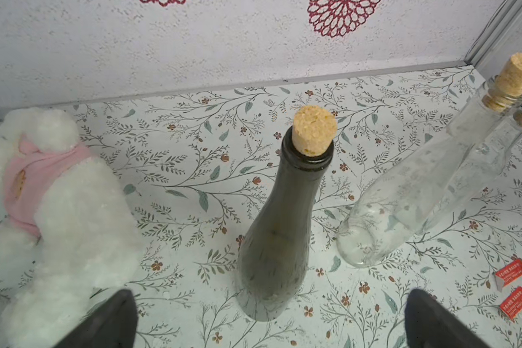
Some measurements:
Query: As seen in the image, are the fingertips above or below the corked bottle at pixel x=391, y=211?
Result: Below.
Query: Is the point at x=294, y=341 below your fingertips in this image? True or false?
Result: True.
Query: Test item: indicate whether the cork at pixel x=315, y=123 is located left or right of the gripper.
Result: Right.
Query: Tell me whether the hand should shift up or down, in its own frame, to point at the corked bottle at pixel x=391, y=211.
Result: Down.
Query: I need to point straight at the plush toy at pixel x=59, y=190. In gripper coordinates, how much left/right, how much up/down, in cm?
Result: Left 26.8 centimetres, down 12.2 centimetres.
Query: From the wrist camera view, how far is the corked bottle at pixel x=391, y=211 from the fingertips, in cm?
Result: 26.7 centimetres.
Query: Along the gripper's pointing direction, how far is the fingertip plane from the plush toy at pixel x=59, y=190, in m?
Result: 0.228 metres.
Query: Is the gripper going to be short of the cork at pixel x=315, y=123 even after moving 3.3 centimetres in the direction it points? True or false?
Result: True.
